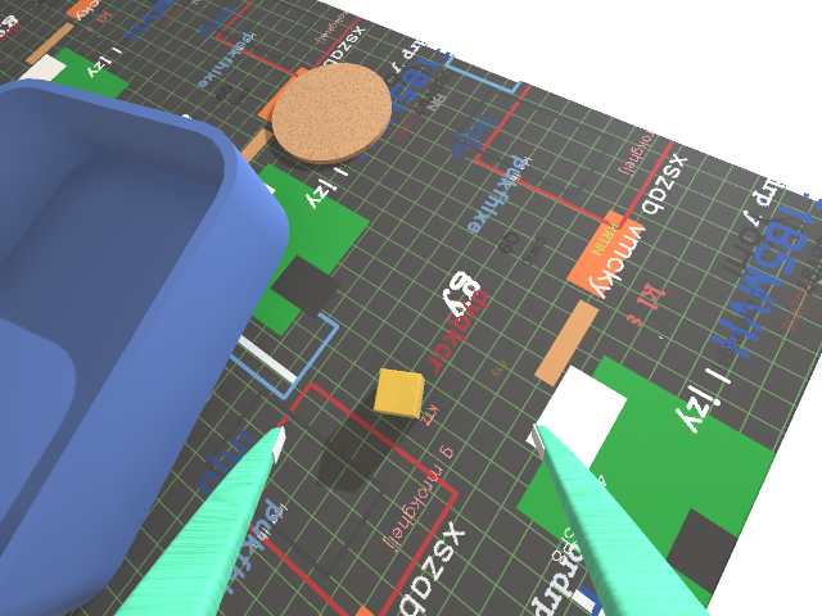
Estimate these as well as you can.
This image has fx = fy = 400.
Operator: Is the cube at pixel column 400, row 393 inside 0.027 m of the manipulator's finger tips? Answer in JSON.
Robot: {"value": false}
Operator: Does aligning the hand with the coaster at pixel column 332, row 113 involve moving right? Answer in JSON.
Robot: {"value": false}
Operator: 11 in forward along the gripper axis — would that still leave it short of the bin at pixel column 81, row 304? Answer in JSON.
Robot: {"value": false}
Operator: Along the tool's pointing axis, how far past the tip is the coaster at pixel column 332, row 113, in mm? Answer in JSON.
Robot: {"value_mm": 201}
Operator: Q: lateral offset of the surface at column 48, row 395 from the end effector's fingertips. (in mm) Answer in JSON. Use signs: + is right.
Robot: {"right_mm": -230}
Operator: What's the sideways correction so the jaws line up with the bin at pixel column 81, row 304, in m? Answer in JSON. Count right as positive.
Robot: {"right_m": -0.224}
